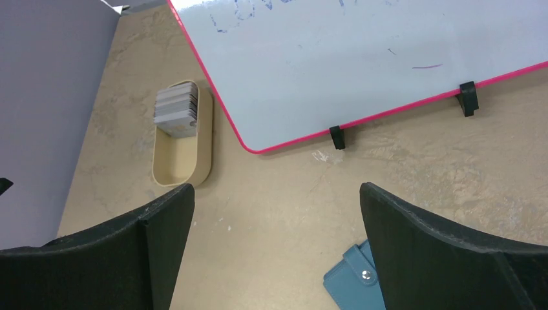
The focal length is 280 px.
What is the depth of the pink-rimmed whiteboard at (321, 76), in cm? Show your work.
Actual size: about 36.4 cm
Opposite edges: (206, 76), (514, 76)
Apparent size = 514 - 206 = 308 px
Depth = focal length * actual size / apparent size = 280 * 36.4 / 308 = 33.1 cm
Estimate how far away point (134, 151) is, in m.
0.585
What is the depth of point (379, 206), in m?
0.121
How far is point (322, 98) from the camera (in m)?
0.359
